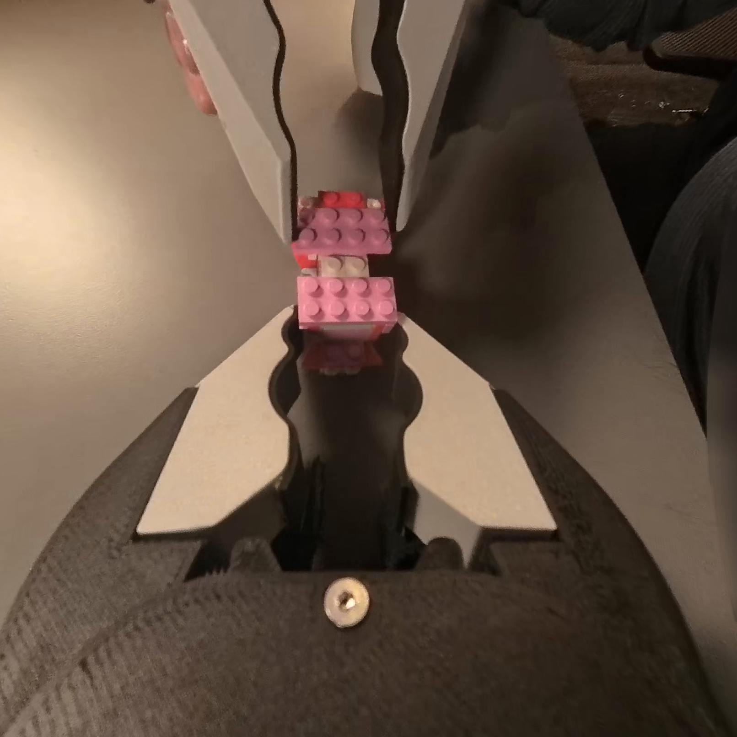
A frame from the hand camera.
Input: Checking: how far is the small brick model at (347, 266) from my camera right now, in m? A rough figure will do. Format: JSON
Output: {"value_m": 0.12}
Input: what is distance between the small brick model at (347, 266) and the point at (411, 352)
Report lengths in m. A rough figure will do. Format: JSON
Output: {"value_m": 0.04}
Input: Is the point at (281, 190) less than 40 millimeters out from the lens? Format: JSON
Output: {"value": false}
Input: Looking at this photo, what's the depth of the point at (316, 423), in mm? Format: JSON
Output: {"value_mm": 144}
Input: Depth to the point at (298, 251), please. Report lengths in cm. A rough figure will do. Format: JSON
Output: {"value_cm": 12}
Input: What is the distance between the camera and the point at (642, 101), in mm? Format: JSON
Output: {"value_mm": 1121}
